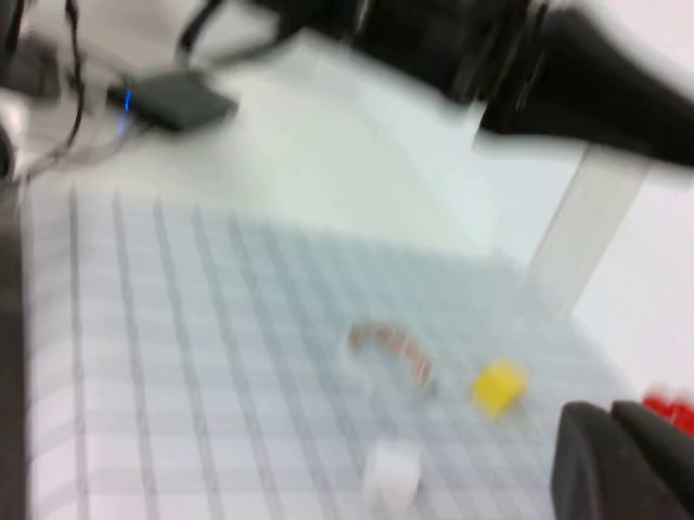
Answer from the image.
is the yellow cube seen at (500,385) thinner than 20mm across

no

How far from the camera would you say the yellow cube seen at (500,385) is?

59.8cm

